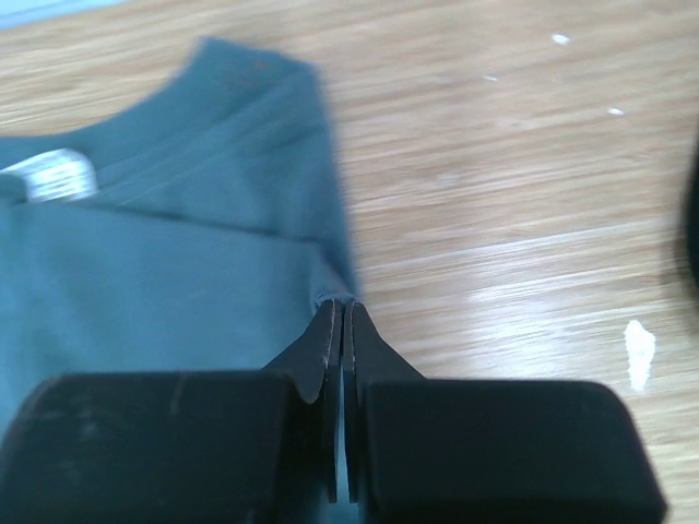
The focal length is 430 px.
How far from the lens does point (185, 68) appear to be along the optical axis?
0.598 ft

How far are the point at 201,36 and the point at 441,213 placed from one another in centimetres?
12.9

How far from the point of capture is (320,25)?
0.588ft

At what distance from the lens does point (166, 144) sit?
18.2 cm

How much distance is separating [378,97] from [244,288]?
99mm

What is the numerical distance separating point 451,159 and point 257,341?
11.3cm

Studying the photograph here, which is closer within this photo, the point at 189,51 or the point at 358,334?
the point at 358,334

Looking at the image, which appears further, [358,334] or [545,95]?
[545,95]

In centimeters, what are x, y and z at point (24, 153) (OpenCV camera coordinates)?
(-14.6, -4.8, 18.9)

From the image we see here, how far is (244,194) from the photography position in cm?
18.2

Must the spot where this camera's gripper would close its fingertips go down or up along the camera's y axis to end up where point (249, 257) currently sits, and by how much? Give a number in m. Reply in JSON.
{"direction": "up", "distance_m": 0.020}

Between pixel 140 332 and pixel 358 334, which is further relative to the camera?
pixel 140 332

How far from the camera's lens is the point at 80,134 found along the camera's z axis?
18.7 centimetres

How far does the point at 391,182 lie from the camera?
0.181m

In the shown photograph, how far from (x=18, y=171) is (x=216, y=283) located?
0.103m

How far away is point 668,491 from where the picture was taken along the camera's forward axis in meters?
0.180

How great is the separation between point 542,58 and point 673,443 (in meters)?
0.170

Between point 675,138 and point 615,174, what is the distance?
2.7 centimetres

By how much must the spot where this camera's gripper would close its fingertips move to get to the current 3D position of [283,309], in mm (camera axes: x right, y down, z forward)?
(-26, 2, 33)

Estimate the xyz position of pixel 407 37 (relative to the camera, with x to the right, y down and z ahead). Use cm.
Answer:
(2.4, -9.3, 17.7)

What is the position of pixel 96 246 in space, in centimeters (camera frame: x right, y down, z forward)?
(-11.2, -0.7, 18.6)

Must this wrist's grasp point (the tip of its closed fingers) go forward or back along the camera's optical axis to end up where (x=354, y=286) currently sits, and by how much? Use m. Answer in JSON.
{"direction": "forward", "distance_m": 0.035}

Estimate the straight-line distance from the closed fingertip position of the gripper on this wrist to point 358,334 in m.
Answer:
0.040

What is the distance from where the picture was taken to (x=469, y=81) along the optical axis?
176mm

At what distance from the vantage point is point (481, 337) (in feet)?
0.598
